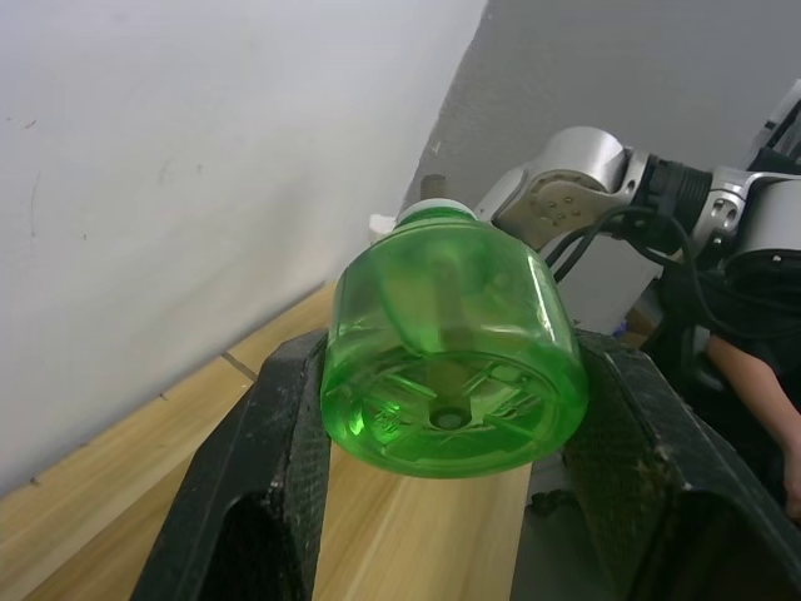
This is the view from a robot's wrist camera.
### i wonder if the green bottle @ 454,378 is wider than 5.5 centimetres
no

